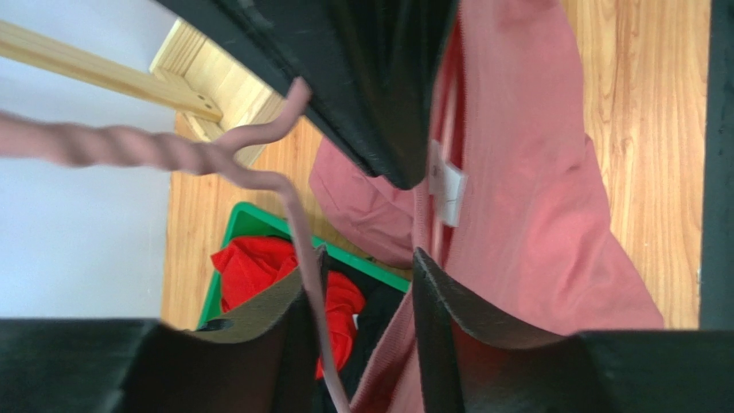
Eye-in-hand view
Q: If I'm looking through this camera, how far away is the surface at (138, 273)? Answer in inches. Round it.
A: About 23 inches.
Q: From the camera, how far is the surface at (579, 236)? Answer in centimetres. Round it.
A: About 33 centimetres.
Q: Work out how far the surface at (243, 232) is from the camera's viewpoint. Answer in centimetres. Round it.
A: About 49 centimetres.
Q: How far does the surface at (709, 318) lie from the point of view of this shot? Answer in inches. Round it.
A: About 12 inches.
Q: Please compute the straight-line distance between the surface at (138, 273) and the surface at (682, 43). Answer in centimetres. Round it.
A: About 75 centimetres.
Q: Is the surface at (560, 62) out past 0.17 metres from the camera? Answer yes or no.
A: Yes.
